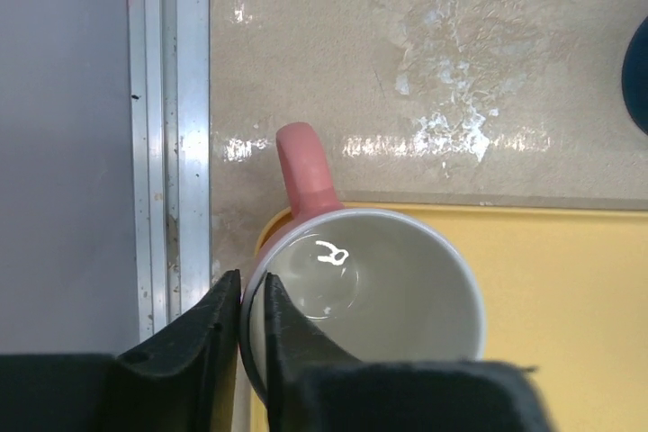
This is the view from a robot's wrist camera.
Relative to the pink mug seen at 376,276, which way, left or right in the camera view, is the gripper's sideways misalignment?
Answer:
left
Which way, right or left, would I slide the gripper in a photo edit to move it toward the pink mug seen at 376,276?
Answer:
right
